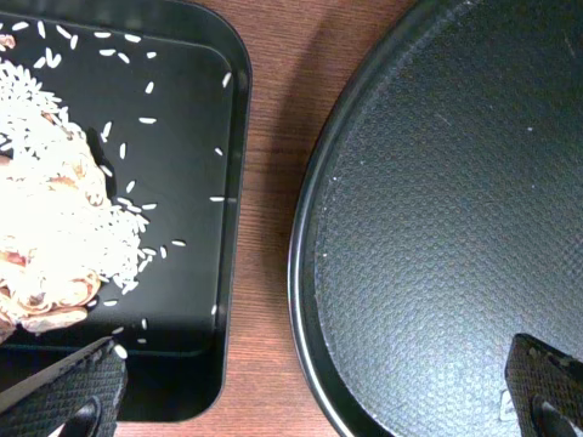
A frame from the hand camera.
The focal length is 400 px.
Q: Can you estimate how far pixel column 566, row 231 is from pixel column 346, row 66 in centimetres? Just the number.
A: 16.2
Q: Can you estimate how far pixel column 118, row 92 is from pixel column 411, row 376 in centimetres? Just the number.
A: 23.0
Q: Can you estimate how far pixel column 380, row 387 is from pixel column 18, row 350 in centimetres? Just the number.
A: 20.8
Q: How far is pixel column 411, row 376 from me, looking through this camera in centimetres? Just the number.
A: 24.4
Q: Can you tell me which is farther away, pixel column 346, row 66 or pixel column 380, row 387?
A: pixel column 380, row 387
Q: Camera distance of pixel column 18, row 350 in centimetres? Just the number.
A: 22.1
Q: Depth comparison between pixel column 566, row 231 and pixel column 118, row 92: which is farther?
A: pixel column 566, row 231
